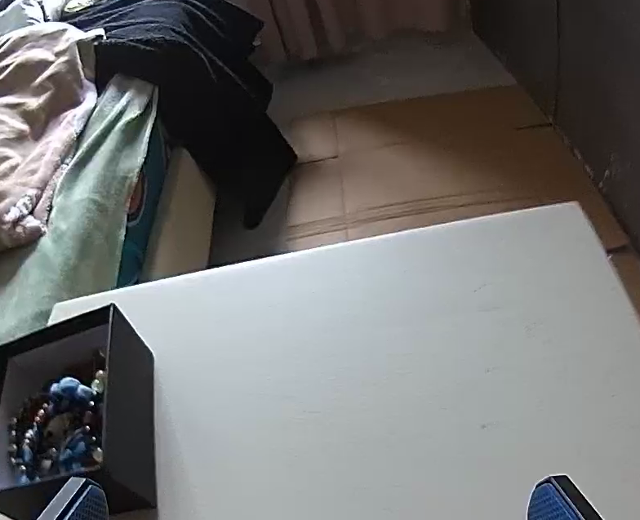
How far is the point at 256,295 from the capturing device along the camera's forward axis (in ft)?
1.159

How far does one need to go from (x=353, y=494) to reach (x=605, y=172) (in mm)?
934

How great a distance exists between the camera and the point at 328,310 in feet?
1.081

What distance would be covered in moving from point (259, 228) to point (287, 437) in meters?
0.865

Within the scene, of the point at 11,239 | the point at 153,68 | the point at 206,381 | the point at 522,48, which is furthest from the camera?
the point at 522,48

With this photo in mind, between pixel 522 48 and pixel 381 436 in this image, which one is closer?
pixel 381 436

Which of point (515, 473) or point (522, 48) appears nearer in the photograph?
point (515, 473)

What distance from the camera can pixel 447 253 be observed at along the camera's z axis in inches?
13.35

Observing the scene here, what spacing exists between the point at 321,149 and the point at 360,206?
0.266 metres

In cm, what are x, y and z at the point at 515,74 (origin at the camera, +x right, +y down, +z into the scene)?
(55.7, -55.3, 131.6)

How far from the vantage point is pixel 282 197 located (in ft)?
3.843

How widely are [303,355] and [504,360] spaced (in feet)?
0.403

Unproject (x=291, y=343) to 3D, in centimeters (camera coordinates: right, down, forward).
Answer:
(-1.8, 5.3, 31.8)

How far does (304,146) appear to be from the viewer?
1304mm

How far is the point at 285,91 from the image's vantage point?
154.3 cm

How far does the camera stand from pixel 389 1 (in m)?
1.496

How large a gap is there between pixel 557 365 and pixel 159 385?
252mm

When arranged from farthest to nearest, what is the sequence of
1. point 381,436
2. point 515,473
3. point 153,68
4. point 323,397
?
point 153,68, point 323,397, point 381,436, point 515,473

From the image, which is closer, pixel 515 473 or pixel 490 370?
pixel 515 473

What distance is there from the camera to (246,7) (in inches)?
57.96

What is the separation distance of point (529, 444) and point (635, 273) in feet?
2.413

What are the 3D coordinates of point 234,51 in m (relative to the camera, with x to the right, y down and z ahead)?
(-0.199, -0.503, 1.123)

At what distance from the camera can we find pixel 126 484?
234 mm
